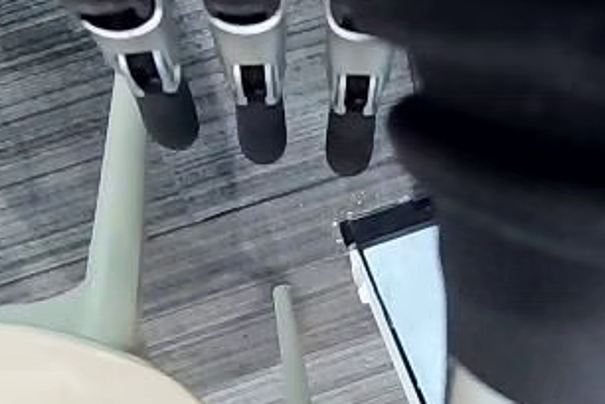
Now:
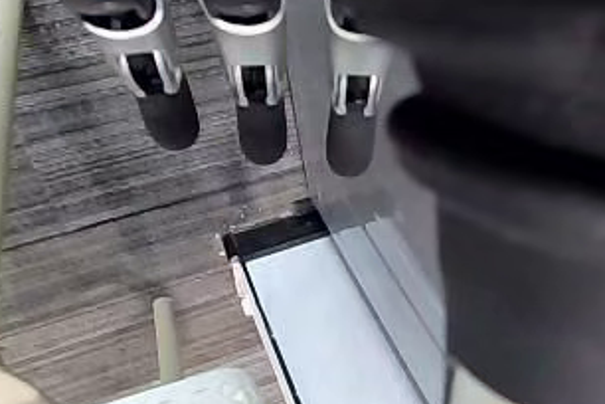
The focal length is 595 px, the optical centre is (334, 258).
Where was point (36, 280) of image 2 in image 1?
[167, 269]
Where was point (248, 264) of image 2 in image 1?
[365, 251]
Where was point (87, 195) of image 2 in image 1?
[213, 185]
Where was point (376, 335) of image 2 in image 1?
hidden
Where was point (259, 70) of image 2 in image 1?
on the gripper
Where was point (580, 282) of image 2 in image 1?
on the gripper
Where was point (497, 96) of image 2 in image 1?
on the gripper
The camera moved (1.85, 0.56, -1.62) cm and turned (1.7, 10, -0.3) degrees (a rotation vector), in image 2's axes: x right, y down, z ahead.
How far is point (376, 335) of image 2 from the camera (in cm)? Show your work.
In image 1: hidden, so can't triangulate
Estimated depth ≈ 58.9 cm
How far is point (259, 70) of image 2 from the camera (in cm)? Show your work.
In image 1: it moves with the camera, so can't triangulate
Estimated depth ≈ 14.1 cm
